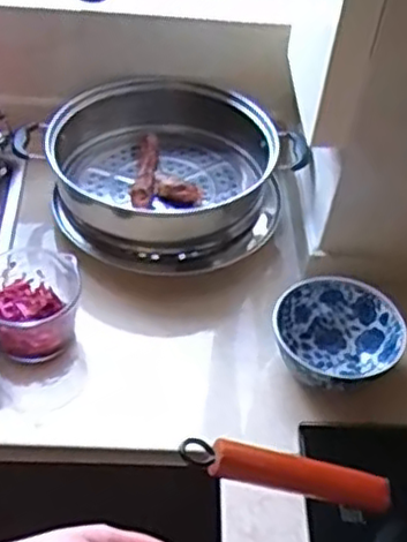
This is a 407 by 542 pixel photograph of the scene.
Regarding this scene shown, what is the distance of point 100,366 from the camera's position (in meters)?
1.044

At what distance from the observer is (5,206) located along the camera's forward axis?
1.029 metres

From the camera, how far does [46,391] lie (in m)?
0.890

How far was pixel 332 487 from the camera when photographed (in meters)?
0.600

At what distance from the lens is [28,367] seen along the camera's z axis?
0.877 meters

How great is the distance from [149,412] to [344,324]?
15.02 inches

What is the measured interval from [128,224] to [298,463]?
44.2 centimetres

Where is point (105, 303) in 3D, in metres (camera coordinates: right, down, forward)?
(-0.122, 0.042, 0.944)

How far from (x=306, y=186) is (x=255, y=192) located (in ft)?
0.248

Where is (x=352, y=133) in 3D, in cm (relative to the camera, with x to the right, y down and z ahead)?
(15.7, -14.3, 82.9)

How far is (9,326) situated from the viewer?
80.9 centimetres

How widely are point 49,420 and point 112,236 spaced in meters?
0.238

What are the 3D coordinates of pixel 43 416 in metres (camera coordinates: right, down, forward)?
(-0.192, 0.175, 0.892)

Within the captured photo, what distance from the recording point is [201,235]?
3.145 ft

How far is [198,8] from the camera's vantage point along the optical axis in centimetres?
105.1

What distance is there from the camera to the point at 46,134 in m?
0.979
